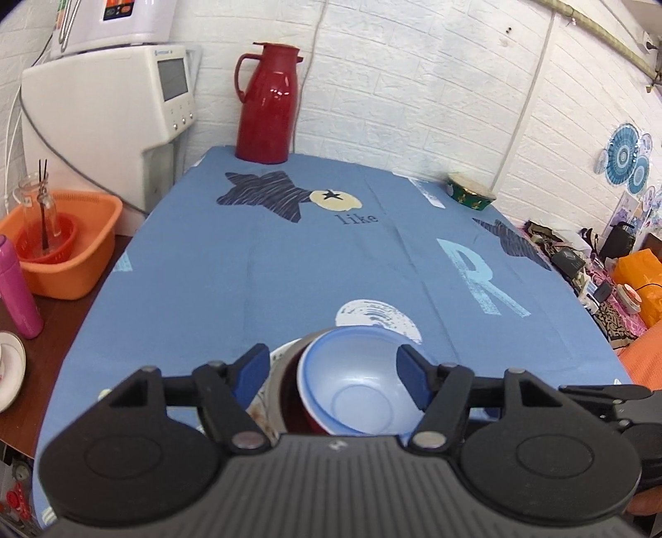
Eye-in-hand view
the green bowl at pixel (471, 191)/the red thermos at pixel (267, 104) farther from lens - the green bowl
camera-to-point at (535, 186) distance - 37 inches
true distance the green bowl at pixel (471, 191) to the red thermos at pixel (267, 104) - 22 inches
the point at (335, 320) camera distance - 14 inches
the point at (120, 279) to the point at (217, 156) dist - 18 inches
